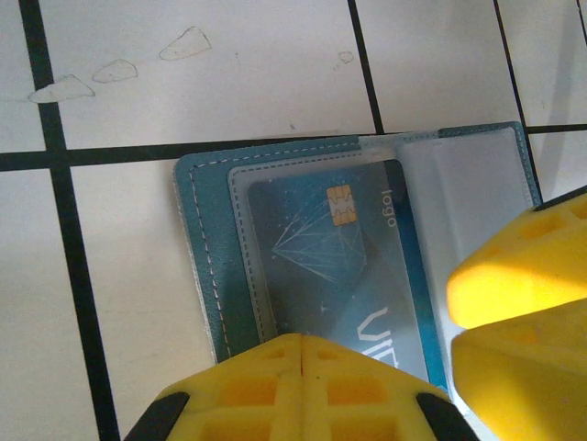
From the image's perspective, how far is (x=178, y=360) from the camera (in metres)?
0.087

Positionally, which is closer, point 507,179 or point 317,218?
point 317,218

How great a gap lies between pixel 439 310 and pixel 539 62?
164 millimetres

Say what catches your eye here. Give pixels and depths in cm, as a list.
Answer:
- blue credit card [340,248]: 10.4 cm

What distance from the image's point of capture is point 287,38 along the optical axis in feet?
0.379

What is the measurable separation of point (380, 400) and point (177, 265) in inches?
2.17

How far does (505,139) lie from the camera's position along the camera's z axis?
15.4 centimetres

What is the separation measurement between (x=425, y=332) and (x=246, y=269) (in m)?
0.064

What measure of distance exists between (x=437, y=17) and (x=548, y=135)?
3.63 inches

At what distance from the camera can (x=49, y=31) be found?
8.3 cm

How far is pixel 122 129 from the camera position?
8.8cm

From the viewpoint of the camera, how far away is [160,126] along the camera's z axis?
9.2cm

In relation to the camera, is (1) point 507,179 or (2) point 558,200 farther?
(1) point 507,179

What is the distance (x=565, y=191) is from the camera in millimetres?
192

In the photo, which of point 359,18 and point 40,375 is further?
point 359,18

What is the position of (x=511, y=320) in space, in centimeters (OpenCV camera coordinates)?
(4.2, 1.9, 6.9)

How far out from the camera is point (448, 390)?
11.8cm

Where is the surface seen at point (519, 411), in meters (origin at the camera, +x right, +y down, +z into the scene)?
(0.040, 0.033, 0.063)
